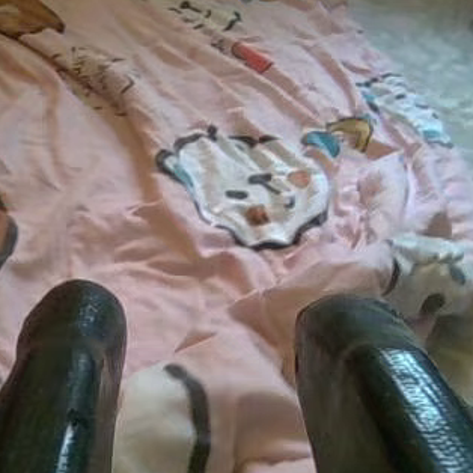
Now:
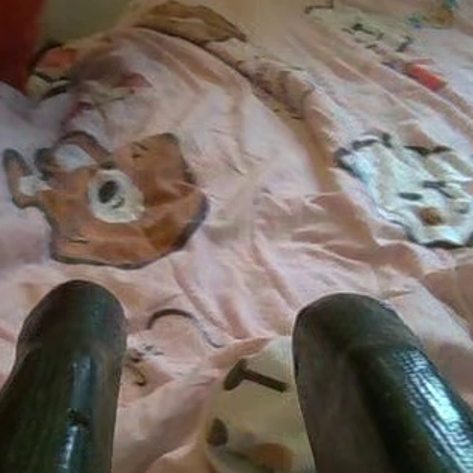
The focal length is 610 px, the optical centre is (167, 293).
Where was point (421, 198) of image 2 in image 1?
[247, 195]
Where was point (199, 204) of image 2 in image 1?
[5, 235]
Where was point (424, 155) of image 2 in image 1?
[251, 146]
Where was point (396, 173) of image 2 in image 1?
[222, 170]
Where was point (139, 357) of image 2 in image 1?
out of view
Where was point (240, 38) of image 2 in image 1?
[56, 27]
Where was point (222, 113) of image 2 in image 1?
[34, 120]
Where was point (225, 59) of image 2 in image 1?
[40, 52]
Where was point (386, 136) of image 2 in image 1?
[212, 128]
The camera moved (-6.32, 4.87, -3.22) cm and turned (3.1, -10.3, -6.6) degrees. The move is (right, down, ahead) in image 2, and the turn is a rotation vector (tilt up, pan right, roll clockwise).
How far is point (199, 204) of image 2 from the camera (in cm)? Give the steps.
Match in image 1: (5, 235)
Lens distortion: small
With the camera's turn undone = (5, 235) rotated by (-3.1, 10.3, 6.6) degrees = (124, 258)
Disparity in x = 124 - 199 = -75 px
Pixels from centre = 124 - 167 = -43 px
Depth = (focal length × move right - pixels from centre × move ahead) / disparity = (610 × (-6.32) - (-43) × (-3.22)) / (-75) = (-3855.2 - 138.46) / (-75) = -3993.66 / (-75) = 53.2 cm
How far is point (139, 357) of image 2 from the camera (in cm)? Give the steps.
Match in image 1: out of view, so can't triangulate
Estimated depth ≈ 39.4 cm
